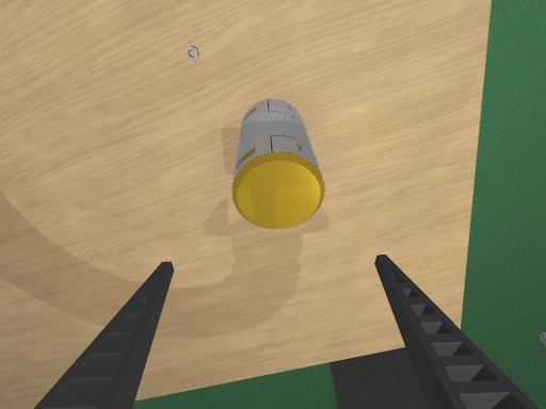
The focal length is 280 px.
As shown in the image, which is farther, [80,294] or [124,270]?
[80,294]

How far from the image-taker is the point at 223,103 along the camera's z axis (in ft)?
0.892

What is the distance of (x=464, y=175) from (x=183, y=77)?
333 millimetres

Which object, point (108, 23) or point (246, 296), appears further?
point (246, 296)

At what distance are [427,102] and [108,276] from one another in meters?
0.478

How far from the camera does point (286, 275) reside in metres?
0.433

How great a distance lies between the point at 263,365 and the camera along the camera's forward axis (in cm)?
61.9

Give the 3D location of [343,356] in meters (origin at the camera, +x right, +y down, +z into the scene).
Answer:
(0.155, 0.333, 0.606)

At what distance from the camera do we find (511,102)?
3.297ft

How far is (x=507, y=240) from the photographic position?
56.66 inches

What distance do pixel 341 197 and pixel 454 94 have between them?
0.156 metres

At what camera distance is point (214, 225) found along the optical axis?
0.366m

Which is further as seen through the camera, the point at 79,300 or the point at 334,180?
the point at 79,300

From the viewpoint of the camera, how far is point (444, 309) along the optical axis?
20.03 inches

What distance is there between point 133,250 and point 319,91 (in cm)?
32.1

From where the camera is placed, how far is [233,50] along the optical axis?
245mm

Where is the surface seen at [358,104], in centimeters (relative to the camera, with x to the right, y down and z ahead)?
(8.6, -10.0, 27.8)
